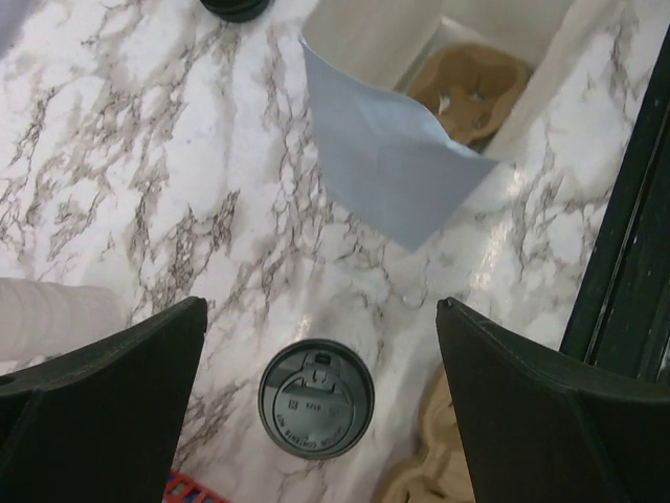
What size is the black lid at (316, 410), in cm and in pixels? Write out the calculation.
True span ≈ 8.5 cm
Endpoints: (316, 340), (316, 458)
Apparent span = 458 - 340 = 118 px
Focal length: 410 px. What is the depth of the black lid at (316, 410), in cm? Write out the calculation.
Depth = focal length * true span / apparent span = 410 * 8.5 / 118 = 29.5 cm
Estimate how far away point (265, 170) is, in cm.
45.2
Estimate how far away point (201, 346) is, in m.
0.143
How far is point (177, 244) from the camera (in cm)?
44.3
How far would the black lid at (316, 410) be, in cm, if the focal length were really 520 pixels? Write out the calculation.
Depth = focal length * true span / apparent span = 520 * 8.5 / 118 = 37.5 cm
